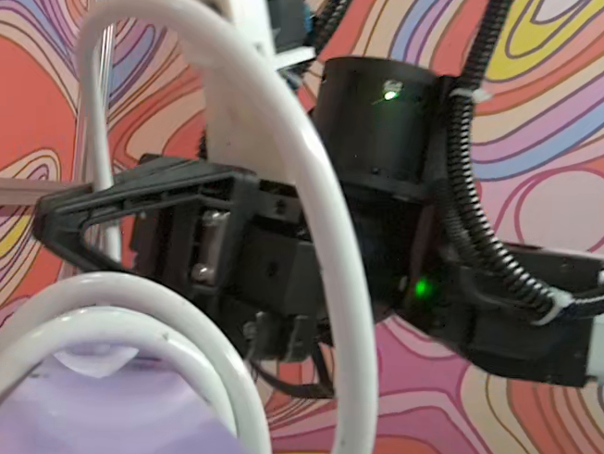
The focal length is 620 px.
Question: How far into the scene is point (115, 93), counting from the camera? [cm] Reply in plain English.
Answer: Roughly 88.7 cm.

Question: how far away is point (314, 302) from the camera in this shot
[cm] Reply in plain English.
Answer: Somewhere near 26.2 cm.

Question: What is the distance between the camera and point (206, 277)? [cm] Reply in plain English.
Answer: That's 25.5 cm.

Question: Report the depth value at point (278, 337). [cm] Reply in plain English.
Answer: 26.0 cm.

Question: What is the distance between the camera and point (65, 95)? [cm] Reply in plain English.
Answer: The camera is 83.7 cm from point (65, 95).

